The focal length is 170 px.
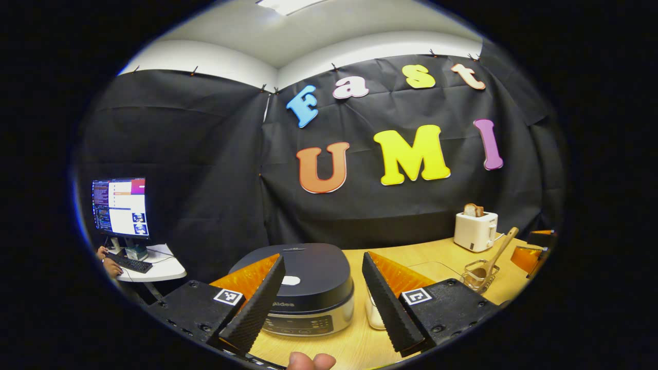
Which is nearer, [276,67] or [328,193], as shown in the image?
[328,193]

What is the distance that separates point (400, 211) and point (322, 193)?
403 millimetres

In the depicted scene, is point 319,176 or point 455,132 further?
point 319,176

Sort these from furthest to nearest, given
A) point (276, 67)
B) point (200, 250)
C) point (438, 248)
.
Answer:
point (276, 67), point (200, 250), point (438, 248)

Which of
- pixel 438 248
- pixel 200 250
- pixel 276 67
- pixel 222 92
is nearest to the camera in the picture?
pixel 438 248

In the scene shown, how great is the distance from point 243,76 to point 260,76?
0.237 m

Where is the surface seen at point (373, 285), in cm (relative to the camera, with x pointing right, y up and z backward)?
(3.5, -8.5, -9.9)

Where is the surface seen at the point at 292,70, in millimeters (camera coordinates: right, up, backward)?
(-405, 1519, -1401)

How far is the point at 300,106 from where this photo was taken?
0.950m

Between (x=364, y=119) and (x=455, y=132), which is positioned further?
(x=364, y=119)

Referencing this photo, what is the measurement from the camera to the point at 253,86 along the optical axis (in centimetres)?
92.0

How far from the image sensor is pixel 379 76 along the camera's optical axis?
0.718 meters

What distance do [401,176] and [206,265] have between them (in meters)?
1.169

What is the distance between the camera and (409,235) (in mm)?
683

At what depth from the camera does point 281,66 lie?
4.824ft

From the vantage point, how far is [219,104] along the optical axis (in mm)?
735

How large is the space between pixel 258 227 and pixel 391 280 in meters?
0.995

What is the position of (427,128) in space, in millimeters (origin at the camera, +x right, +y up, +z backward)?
(464, 310, -615)

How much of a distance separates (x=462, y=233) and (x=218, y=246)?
1217 millimetres

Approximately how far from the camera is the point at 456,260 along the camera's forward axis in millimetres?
399

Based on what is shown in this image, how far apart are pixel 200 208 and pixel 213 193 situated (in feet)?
0.419

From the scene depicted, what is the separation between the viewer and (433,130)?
602 millimetres

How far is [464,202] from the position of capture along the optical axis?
552 mm
